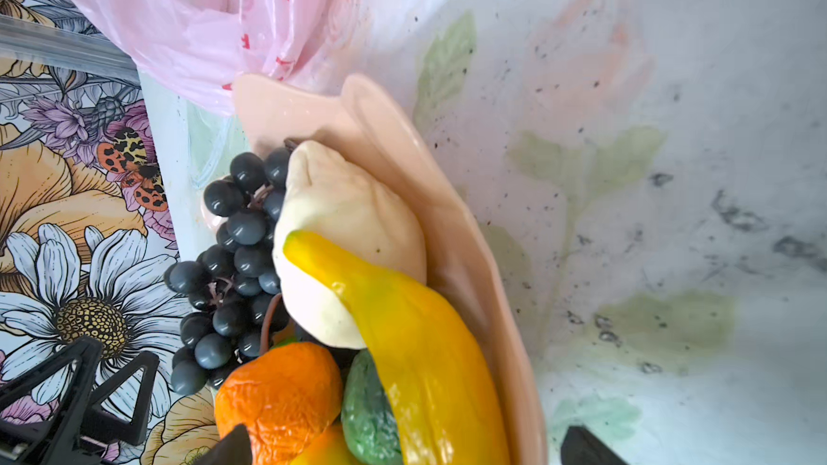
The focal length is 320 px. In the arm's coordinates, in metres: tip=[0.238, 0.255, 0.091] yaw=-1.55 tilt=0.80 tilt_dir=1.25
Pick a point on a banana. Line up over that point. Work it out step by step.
Banana: pixel (414, 356)
Spot straight below the gripper: (403, 446)
Error right in the picture ≈ 0.002 m
Error up in the picture ≈ 0.026 m
Picture right, in the arm's axes = (cos(yaw), sin(yaw)) = (cos(-1.55), sin(-1.55)) = (0.021, -1.000)
Picture up, in the arm's axes = (-sin(yaw), cos(yaw)) = (1.000, 0.021)
Move = error right · picture right + error up · picture up = 0.002 · (0.021, -1.000) + 0.026 · (1.000, 0.021) = (0.026, -0.001) m
Target = tip + move = (0.238, 0.255) + (0.026, -0.001) = (0.264, 0.254) m
Length of the move = √(0.026² + (-0.001)²) = 0.026 m
Lined up before the move (within 0.02 m)? 0.026 ≥ 0.02, so no
